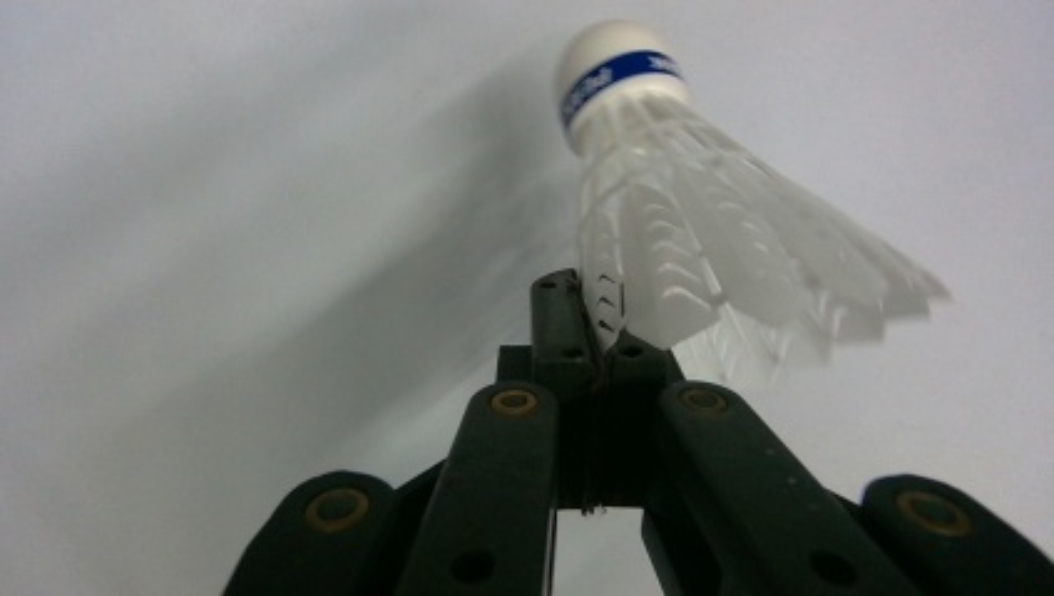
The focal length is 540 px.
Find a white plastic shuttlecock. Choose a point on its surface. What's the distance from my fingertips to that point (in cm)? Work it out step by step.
Where the fingertips would meet: at (573, 334), depth ~ 11.4 cm
White plastic shuttlecock: at (734, 271), depth ~ 8.8 cm
Forward = object depth - fingertip depth = 8.8 - 11.4 = -2.6 cm
Right of the fingertips ~ 2.4 cm
Down from the fingertips ~ -1.2 cm
Straight-line distance = sqrt(forward**2 + right**2 + down**2) = sqrt((-2.6)**2 + 2.4**2 + (-1.2)**2) = 3.7 cm
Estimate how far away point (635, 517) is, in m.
0.153
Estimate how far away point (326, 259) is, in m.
0.143
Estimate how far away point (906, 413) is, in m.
0.168
